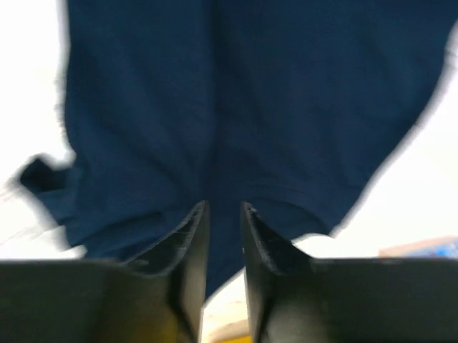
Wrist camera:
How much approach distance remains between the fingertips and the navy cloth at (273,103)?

About 11.3 centimeters along the axis.

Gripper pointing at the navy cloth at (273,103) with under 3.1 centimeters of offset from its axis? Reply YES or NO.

NO

